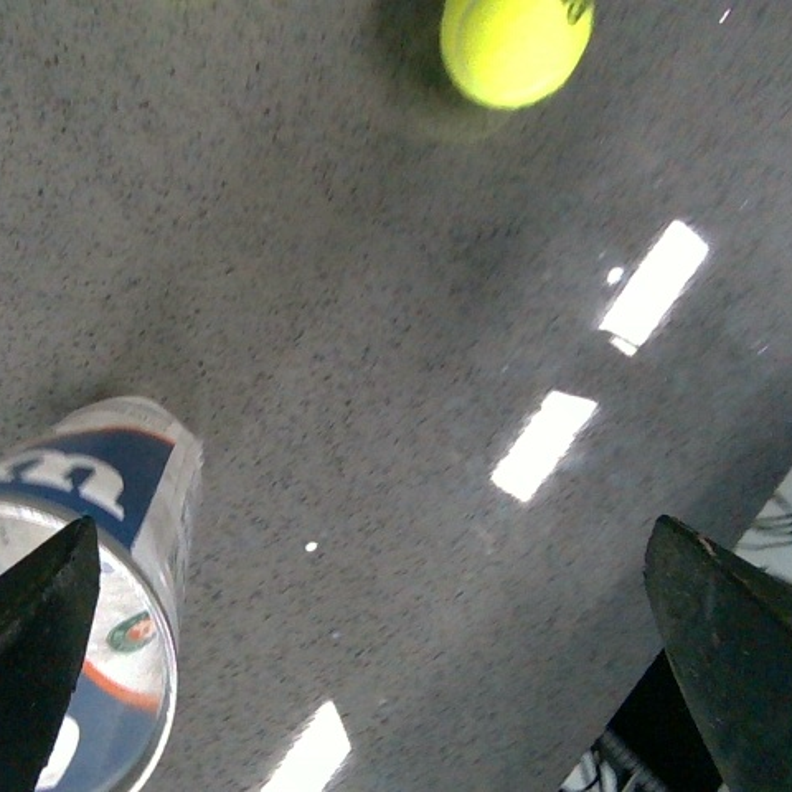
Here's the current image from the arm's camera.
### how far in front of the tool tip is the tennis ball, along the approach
9.1 inches

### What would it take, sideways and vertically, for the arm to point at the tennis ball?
Right by 2.9 inches and up by 2.4 inches

